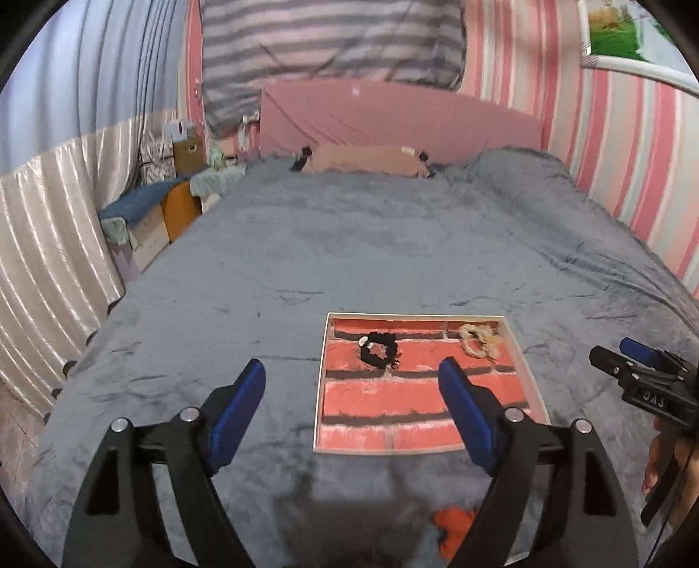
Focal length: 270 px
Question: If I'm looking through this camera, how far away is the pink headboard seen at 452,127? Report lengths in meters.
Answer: 1.455 meters

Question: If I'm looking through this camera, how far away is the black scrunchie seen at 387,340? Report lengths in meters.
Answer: 0.438 meters

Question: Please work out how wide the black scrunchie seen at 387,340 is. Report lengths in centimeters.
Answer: 6.1 centimeters

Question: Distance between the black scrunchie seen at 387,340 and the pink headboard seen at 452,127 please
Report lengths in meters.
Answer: 1.642 meters

